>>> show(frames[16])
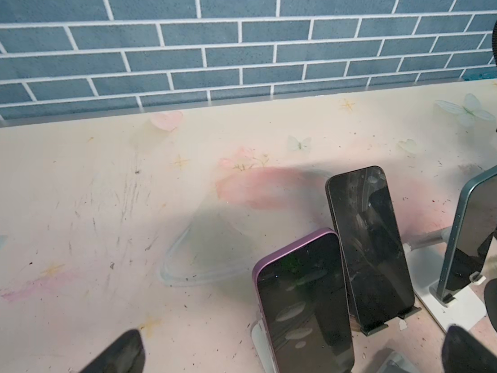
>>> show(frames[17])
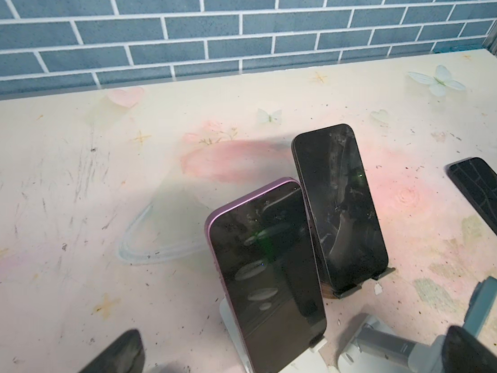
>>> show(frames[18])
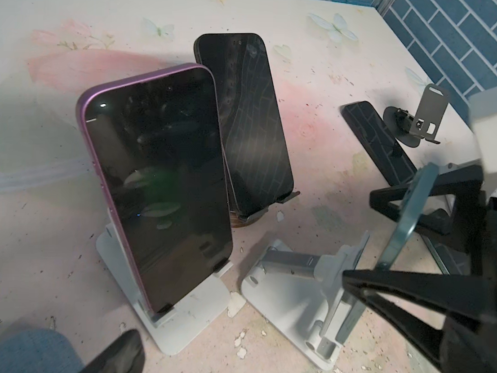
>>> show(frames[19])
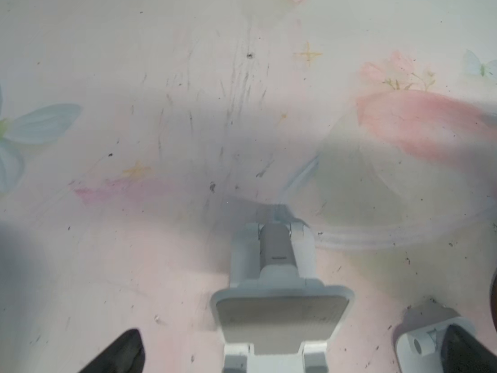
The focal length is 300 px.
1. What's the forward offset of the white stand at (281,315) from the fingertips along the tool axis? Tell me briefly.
Estimated 3.9 centimetres.
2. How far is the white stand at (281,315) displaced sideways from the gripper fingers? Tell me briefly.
0.3 centimetres left, roughly.
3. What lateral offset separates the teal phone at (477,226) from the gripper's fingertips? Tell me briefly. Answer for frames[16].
Maybe 19.0 centimetres right.
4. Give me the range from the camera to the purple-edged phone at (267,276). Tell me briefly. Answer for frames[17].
21.6 centimetres from the camera.
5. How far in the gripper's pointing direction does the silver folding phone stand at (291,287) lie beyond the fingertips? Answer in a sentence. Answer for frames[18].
The silver folding phone stand at (291,287) is 15.9 centimetres ahead.
